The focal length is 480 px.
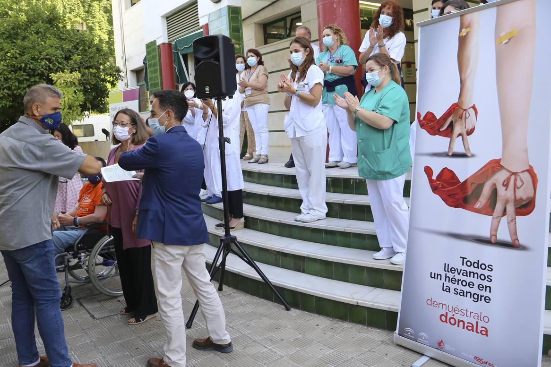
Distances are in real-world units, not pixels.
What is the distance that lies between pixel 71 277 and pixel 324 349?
3382 mm

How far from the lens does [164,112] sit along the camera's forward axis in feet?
10.8

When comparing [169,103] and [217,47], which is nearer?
[169,103]

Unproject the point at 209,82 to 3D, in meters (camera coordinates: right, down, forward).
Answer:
(-0.59, -0.91, 4.29)

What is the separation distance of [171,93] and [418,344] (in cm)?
244

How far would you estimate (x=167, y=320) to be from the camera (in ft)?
10.4

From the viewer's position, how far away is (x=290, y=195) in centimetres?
560

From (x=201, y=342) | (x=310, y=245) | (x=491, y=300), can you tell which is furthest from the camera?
(x=310, y=245)

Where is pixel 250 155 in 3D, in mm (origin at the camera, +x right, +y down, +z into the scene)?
(-423, -483, 8125)

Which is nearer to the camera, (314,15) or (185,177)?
(185,177)

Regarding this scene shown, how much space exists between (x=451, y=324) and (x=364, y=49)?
12.3ft

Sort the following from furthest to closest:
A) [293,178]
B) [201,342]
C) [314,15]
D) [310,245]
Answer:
[314,15]
[293,178]
[310,245]
[201,342]

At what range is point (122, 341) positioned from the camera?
12.7 feet

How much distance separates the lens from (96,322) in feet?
14.1

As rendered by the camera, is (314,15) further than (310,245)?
Yes

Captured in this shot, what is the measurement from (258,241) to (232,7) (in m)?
6.03

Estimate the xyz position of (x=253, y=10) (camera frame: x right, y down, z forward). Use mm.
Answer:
(-528, -4077, 11202)

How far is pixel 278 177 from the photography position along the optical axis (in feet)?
20.9

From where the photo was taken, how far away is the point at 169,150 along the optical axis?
3.11m

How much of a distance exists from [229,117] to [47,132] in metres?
3.09

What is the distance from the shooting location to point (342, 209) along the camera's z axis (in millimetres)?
5024

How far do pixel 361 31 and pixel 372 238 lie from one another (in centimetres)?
649

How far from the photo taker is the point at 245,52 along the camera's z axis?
1134cm
